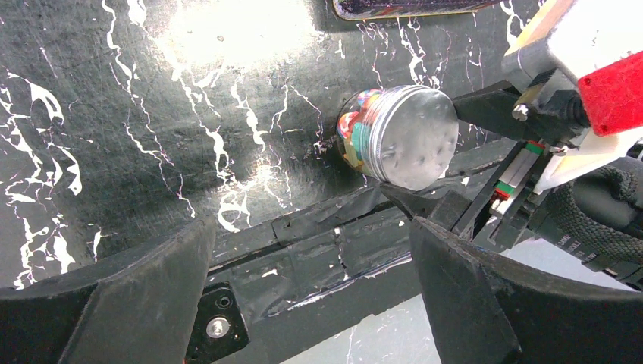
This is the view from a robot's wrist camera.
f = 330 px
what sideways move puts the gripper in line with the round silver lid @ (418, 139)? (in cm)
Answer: Right by 8.3 cm.
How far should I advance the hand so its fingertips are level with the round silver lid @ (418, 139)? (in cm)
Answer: ~10.8 cm.
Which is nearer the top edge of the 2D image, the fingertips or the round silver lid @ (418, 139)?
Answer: The round silver lid @ (418, 139).
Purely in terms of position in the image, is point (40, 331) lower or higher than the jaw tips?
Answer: Lower.
